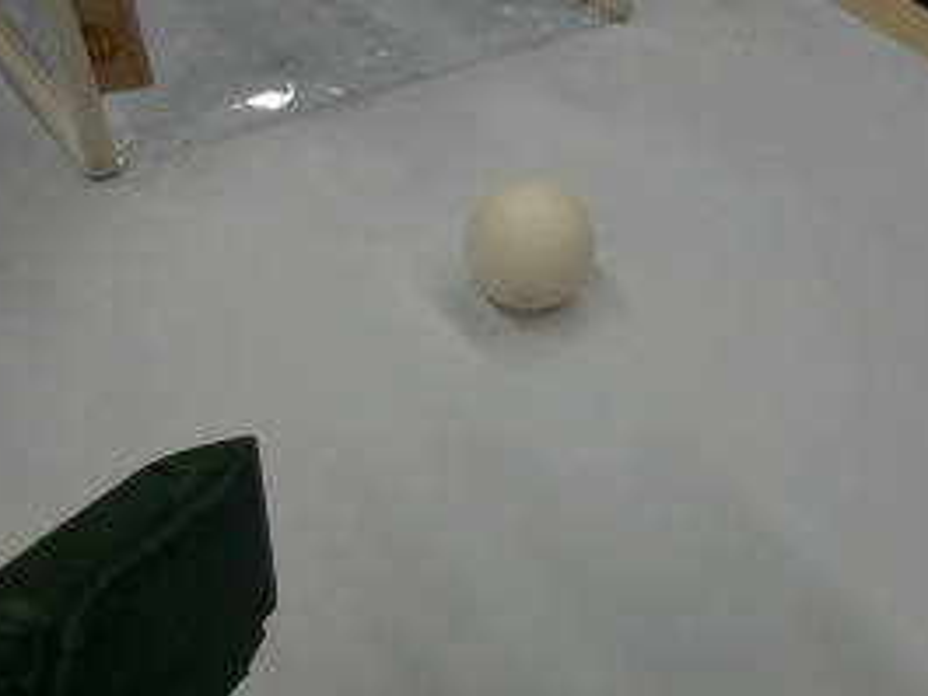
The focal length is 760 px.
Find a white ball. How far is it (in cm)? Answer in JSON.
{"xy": [530, 232], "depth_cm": 22.1}
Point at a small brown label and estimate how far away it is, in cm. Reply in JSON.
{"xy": [103, 40], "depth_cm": 23.5}
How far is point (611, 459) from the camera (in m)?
0.215
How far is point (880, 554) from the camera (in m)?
0.206
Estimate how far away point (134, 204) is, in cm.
25.5
